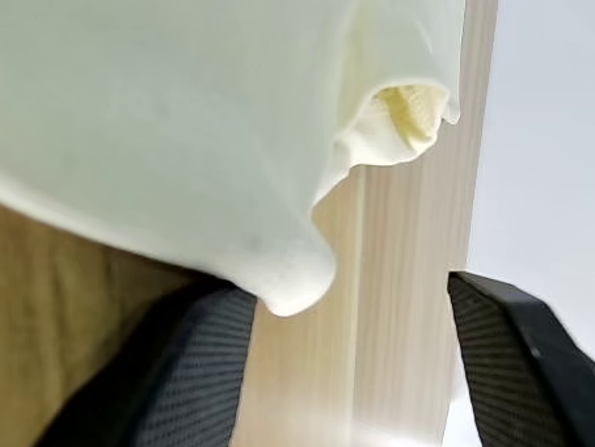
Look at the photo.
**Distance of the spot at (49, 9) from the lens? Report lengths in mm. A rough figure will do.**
around 73 millimeters

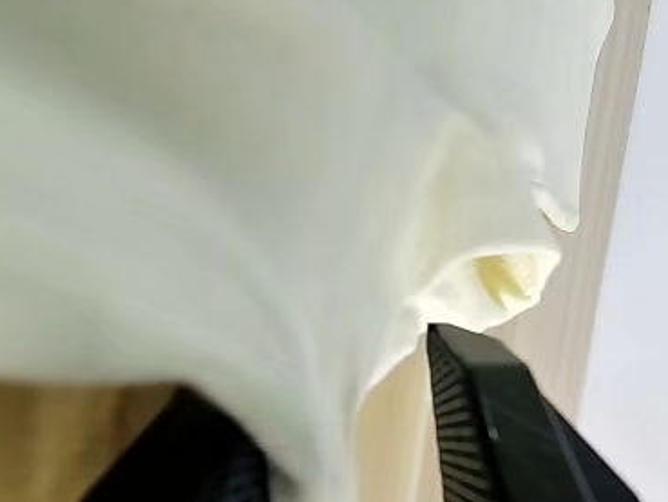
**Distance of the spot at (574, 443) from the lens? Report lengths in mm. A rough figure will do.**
around 65 millimeters

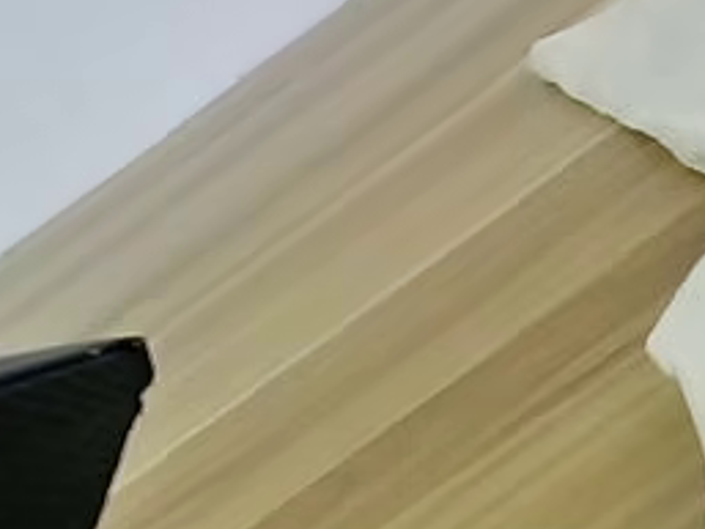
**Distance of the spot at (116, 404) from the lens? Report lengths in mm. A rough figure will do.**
around 98 millimeters

